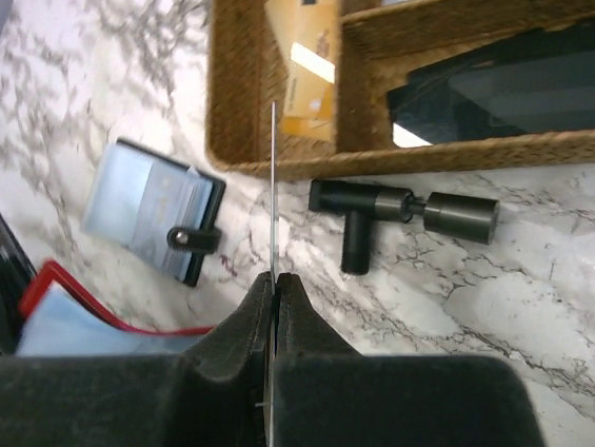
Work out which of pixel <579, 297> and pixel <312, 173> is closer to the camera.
pixel <579, 297>
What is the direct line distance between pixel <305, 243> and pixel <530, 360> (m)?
0.170m
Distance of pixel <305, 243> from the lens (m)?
0.326m
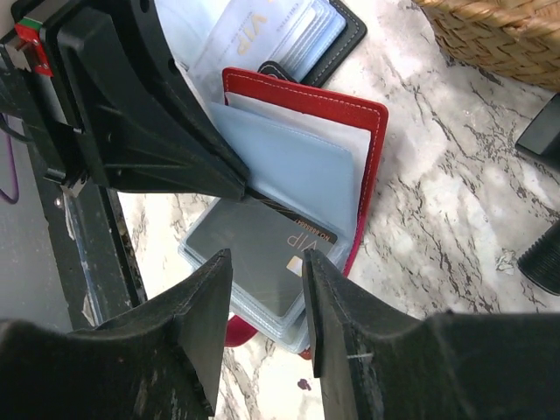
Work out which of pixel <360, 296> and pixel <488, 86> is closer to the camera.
pixel <360, 296>
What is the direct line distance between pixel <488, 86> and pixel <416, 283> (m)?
0.100m
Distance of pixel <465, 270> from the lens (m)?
0.164m
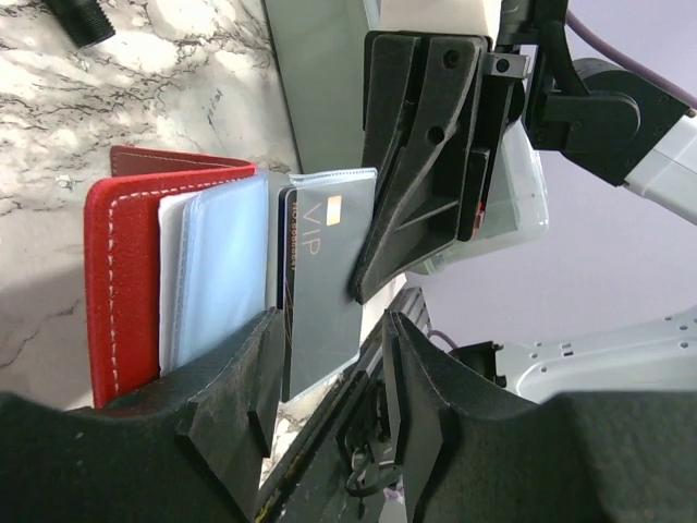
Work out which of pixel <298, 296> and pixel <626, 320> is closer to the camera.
pixel <298, 296>
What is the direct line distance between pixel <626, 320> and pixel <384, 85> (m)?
0.641m
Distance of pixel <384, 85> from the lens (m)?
0.201m
